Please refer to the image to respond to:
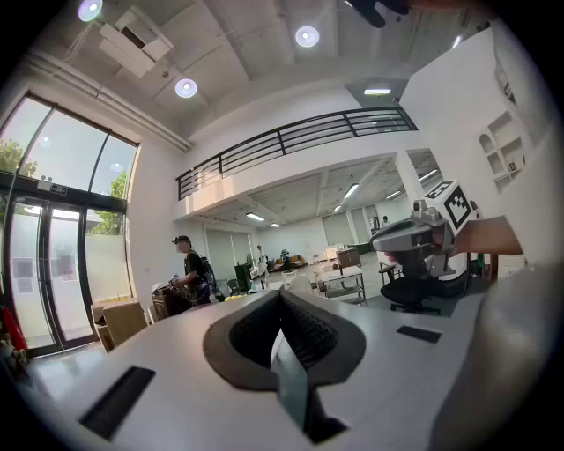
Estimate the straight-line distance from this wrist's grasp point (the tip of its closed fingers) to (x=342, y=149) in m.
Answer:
2.742

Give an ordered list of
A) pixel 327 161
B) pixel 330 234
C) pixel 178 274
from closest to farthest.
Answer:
pixel 327 161 < pixel 178 274 < pixel 330 234

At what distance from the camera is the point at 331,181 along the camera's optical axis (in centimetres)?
339.8

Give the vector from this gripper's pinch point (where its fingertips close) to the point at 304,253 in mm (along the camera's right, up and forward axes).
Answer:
(1205, -1241, 6032)

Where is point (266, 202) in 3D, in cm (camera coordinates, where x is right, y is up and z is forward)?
(-37.5, 73.5, 405.8)

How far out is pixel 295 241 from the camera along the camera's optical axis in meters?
6.299

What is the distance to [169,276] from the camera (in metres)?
2.569

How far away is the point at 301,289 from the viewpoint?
141.3 centimetres

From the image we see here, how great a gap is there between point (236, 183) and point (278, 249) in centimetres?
452.0

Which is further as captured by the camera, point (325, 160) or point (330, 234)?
point (330, 234)

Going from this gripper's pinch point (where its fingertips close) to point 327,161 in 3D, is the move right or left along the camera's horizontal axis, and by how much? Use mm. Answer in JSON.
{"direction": "right", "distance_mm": 866}

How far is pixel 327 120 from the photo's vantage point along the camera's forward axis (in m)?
2.363

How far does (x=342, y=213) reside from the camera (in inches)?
229.18

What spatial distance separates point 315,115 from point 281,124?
81.9 centimetres

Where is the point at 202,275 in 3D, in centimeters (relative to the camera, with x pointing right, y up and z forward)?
(-112.1, -72.7, 173.7)

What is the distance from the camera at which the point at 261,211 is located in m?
4.517

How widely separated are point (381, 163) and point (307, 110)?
7.221ft

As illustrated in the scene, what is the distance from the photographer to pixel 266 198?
3.797 m

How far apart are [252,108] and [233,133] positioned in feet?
2.829

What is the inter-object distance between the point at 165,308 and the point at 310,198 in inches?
184.86

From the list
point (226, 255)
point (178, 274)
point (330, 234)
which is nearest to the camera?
point (178, 274)

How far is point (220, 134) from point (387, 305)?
17.326 feet

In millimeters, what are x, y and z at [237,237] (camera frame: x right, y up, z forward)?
(-1959, -549, 6172)

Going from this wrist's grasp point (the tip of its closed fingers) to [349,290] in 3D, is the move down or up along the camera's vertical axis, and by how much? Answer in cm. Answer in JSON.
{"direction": "down", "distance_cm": 111.3}

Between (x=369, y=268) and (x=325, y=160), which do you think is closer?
(x=325, y=160)

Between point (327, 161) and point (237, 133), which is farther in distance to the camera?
point (237, 133)

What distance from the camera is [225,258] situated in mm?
4954
